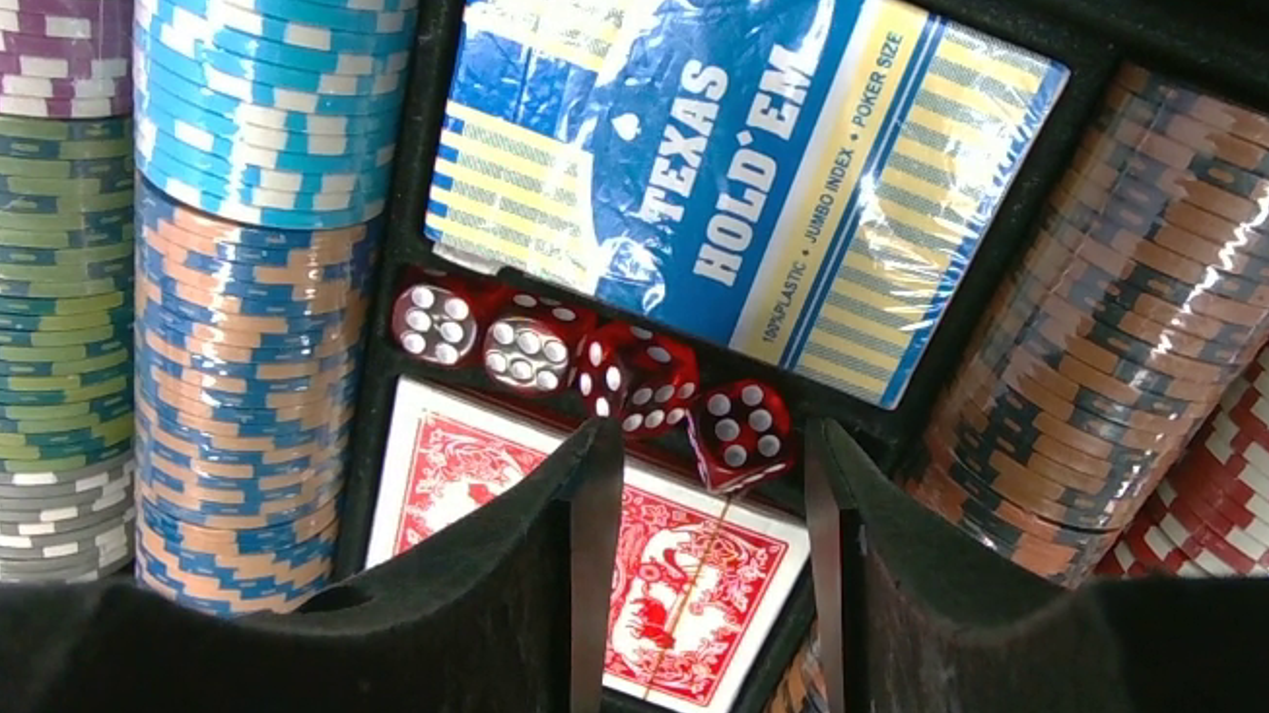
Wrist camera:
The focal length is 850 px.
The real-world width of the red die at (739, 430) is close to 2 cm.
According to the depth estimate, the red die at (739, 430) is 16 cm from the camera.
